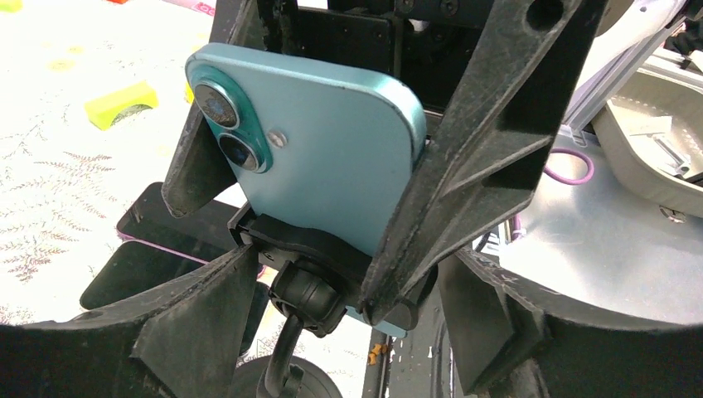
Q1. If I'm looking through this camera, how far away is the phone at <318, 123>?
A1. 8.8 cm.

Q2. what sideways move puts the gripper in line with the phone at <318, 123>?
A2. 0.6 cm left.

